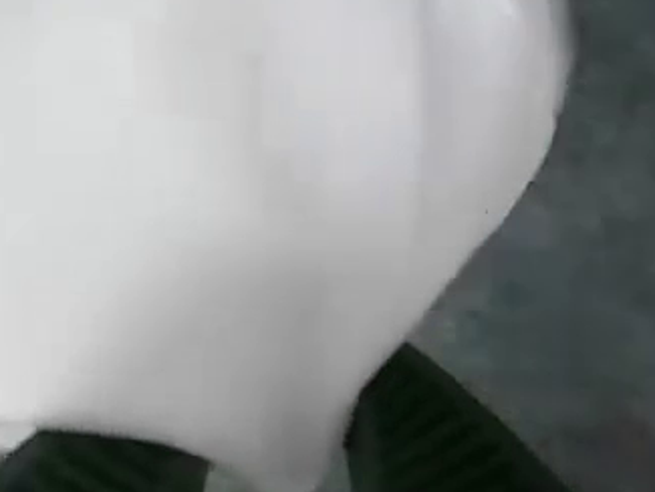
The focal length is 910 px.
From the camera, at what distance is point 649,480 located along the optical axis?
0.735 feet

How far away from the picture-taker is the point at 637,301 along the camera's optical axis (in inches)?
8.19

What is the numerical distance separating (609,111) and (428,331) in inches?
2.48

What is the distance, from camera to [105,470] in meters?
0.10

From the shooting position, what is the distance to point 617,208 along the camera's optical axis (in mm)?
200

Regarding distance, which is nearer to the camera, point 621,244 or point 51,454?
point 51,454

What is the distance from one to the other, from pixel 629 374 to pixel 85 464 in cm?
15.0

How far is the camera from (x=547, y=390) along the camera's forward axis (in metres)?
0.21

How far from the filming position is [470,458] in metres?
0.10

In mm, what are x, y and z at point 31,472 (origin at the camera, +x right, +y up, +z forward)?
(-30, -23, 96)

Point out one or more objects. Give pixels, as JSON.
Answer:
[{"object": "white shirt", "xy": [107, 79]}]

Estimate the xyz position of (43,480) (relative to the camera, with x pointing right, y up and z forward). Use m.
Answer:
(-0.029, -0.024, 0.095)

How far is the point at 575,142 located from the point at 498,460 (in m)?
0.11

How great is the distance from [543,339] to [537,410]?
0.71 inches

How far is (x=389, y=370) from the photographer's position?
120 mm

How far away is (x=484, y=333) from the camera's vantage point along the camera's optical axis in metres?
0.21
